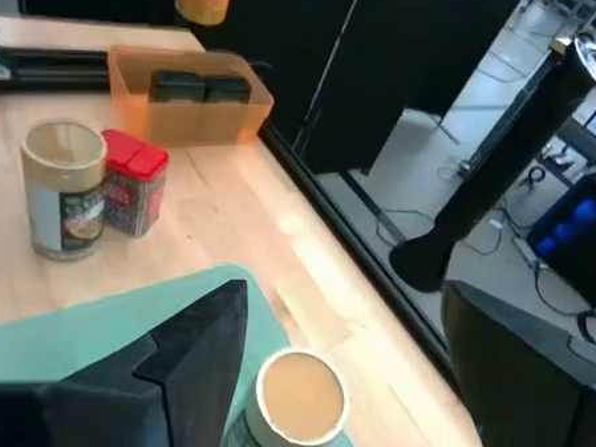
- So how far is the orange bin at (191, 92) from the point at (197, 281)?
1. 44.1 cm
2. 76.4 cm
3. 14.7 cm
4. 25.5 cm
- 4.
- Need depth of the orange bin at (191, 92) from the camera.
1. 69.5 cm
2. 49.6 cm
- 2.
- Give me the depth of the point at (457, 271).
1. 189.9 cm
2. 404.1 cm
- 1.
- The point at (552, 25) or the point at (441, 214): which one is farther away from the camera?
1. the point at (441, 214)
2. the point at (552, 25)
- 2.
- i need the depth for the point at (509, 386)
1. 7.5 cm
2. 32.6 cm
3. 15.7 cm
- 1.
- what's the real distance the point at (457, 271) to the point at (509, 386)
1. 112.0 cm
2. 64.3 cm
3. 195.1 cm
4. 36.9 cm
- 3.
